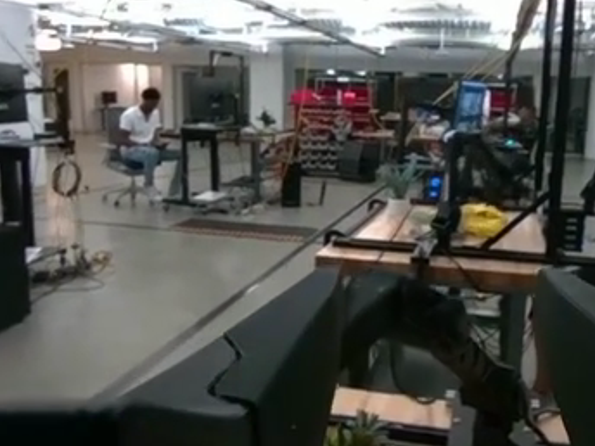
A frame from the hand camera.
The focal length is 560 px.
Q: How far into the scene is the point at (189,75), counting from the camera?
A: I'd estimate 6.04 metres.
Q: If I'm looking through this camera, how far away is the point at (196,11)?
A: Looks like 5.86 metres.
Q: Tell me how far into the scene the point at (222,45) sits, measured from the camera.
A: It's about 5.98 metres away.
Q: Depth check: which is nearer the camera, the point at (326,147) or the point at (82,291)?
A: Pretty sure it's the point at (82,291).
